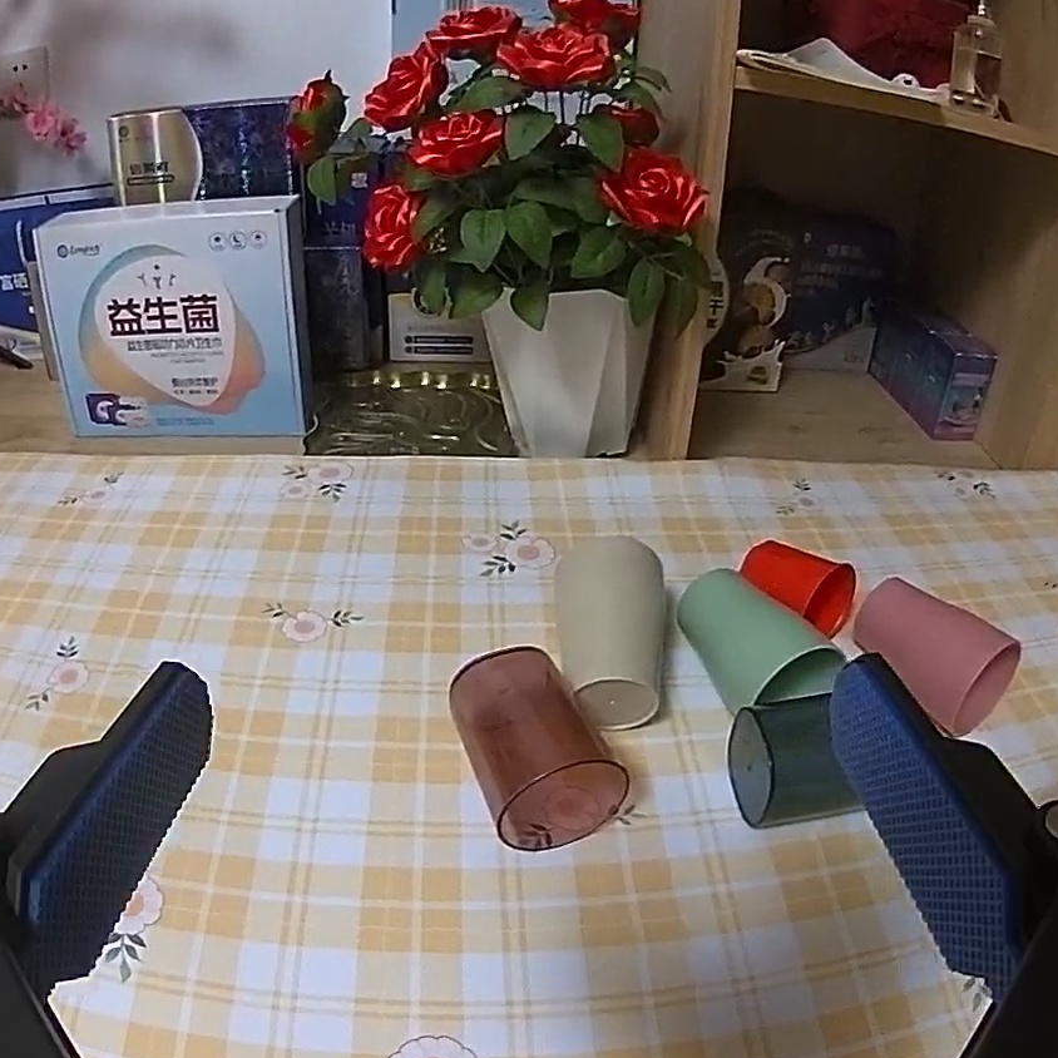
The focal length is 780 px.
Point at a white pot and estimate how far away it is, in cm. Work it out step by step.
Pixel: (573, 375)
Edges: (499, 378), (645, 370)
Size in the image = √((645 - 499)² + (378 - 370)²) = 146 px
Real size ≈ 13.4 cm
Distance = focal length × real size / size in the image = 780 × 13.4 / 146 = 71.6 cm
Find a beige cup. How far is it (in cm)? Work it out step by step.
Pixel: (608, 579)
Edges: (558, 633), (666, 633)
Size in the image = 666 - 558 = 108 px
Real size ≈ 6.4 cm
Distance = focal length × real size / size in the image = 780 × 6.4 / 108 = 46.2 cm
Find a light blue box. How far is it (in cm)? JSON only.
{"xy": [177, 307], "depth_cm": 70.2}
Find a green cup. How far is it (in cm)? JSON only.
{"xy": [761, 652], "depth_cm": 41.0}
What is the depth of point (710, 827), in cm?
37.3
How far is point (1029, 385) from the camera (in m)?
0.72
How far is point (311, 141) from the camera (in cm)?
62.9
